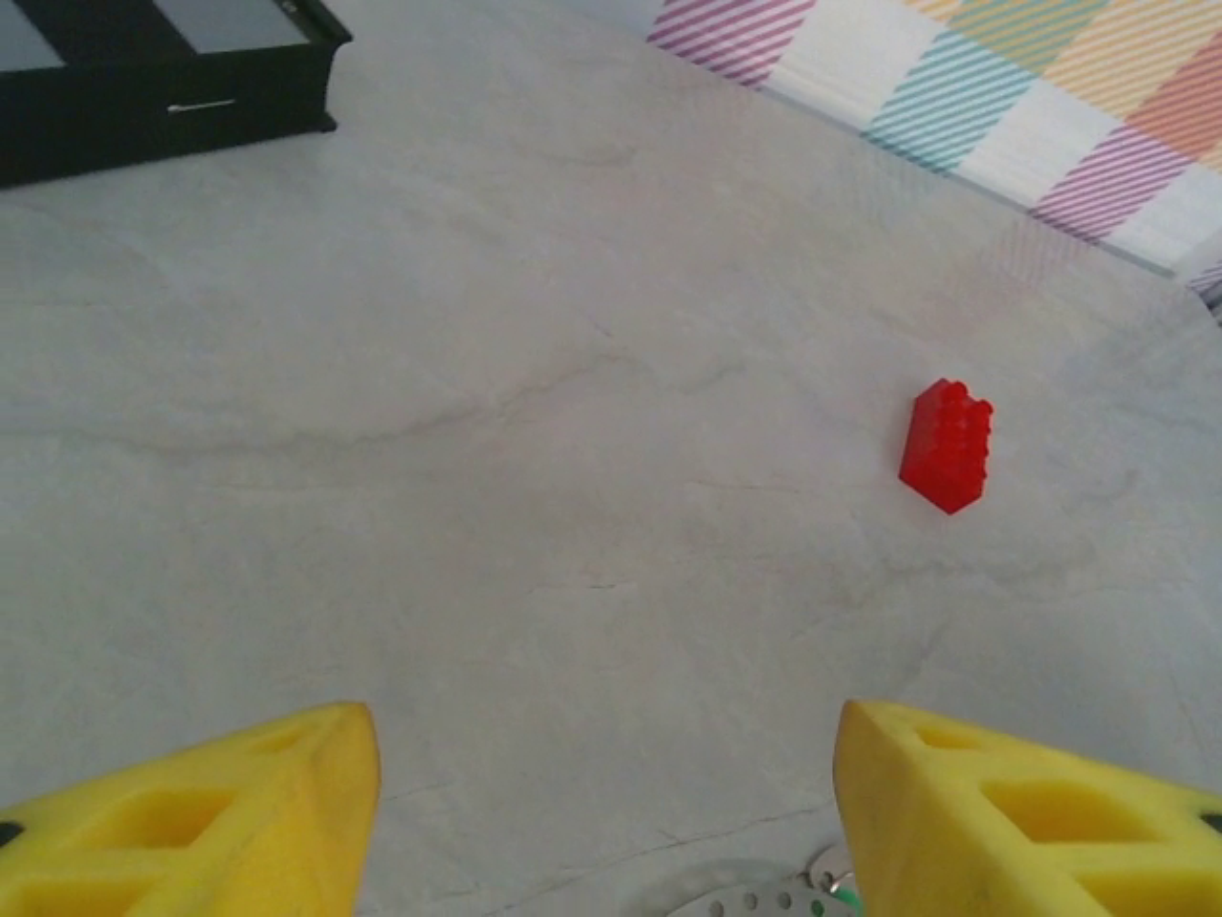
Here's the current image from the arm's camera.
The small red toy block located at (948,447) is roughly 0.036 m across.
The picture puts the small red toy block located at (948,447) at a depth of 0.341 m.
